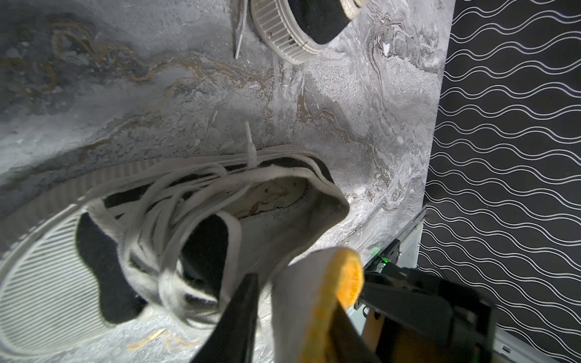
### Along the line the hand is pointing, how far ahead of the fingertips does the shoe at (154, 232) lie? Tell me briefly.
The approach-axis offset between the TCP and the shoe at (154, 232) is 12 millimeters.

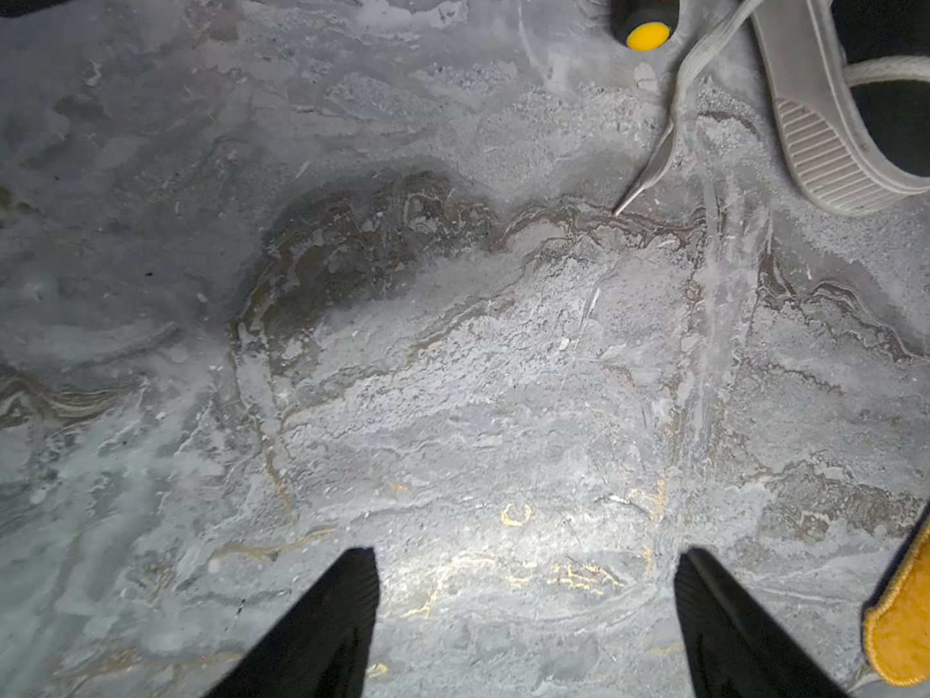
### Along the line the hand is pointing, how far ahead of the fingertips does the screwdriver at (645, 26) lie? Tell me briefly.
The approach-axis offset between the TCP and the screwdriver at (645, 26) is 161 millimeters.

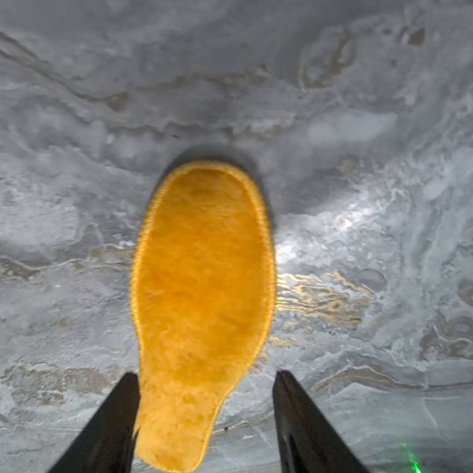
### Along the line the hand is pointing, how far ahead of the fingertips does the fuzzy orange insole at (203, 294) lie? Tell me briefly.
The approach-axis offset between the TCP and the fuzzy orange insole at (203, 294) is 51 millimeters.

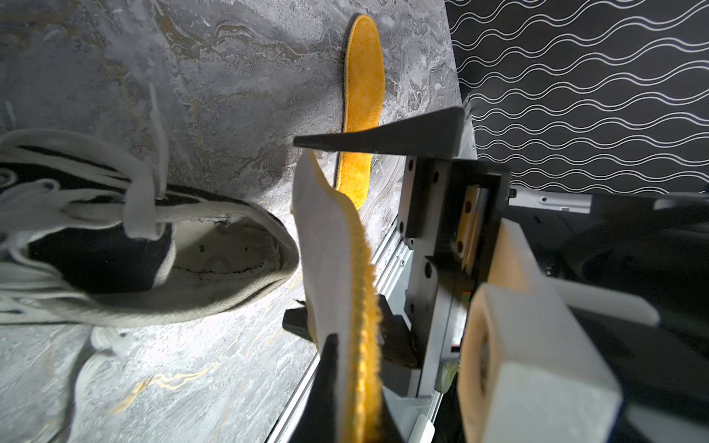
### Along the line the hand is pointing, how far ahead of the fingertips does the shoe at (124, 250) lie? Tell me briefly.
The approach-axis offset between the TCP and the shoe at (124, 250) is 46 millimeters.

